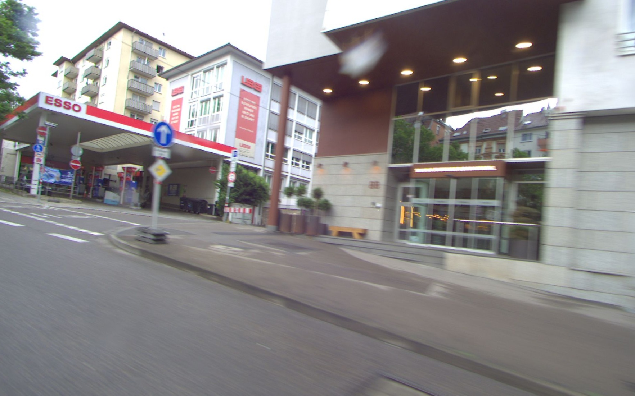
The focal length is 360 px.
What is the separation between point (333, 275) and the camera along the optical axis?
7344 mm

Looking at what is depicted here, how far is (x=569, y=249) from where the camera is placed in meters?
8.63

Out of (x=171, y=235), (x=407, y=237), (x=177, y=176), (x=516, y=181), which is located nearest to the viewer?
(x=171, y=235)

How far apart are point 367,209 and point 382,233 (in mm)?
1204

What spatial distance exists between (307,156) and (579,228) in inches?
1472

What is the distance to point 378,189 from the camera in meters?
15.0

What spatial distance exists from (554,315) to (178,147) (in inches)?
1201

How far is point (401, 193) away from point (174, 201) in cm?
3126

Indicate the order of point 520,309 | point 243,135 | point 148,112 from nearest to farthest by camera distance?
point 520,309 < point 243,135 < point 148,112

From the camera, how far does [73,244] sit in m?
8.32

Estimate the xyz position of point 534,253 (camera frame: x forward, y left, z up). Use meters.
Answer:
(9.46, -5.78, -1.42)

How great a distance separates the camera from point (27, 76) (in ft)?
71.7

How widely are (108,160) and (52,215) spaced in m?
34.8

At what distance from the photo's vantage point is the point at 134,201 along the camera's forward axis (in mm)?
28328

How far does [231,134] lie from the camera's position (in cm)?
3625

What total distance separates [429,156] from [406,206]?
142ft

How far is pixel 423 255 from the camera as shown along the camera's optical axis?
10.7 m

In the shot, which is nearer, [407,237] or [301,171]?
[407,237]

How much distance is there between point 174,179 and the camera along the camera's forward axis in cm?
4045

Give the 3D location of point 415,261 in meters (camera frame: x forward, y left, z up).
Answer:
(10.56, -2.95, -1.81)

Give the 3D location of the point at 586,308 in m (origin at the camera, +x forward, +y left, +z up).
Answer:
(7.03, -5.35, -2.12)

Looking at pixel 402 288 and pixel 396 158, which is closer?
pixel 402 288

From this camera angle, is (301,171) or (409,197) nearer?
(409,197)
